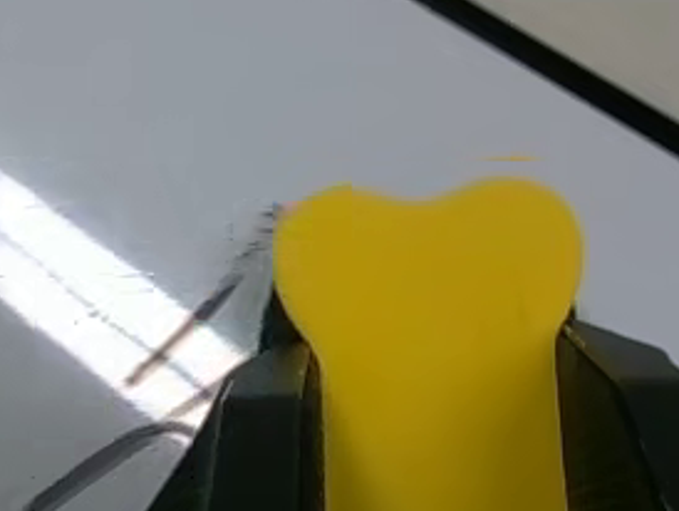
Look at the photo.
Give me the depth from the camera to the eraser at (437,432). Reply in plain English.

Somewhere near 95 millimetres.

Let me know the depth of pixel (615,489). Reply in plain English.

About 77 millimetres from the camera.

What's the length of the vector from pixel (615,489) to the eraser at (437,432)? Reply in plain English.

Estimated: 22 millimetres.

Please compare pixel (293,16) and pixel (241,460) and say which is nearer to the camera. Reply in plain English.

Pretty sure it's pixel (241,460).

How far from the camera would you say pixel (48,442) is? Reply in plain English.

121 millimetres, roughly.

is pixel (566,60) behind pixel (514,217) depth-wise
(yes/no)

Yes.

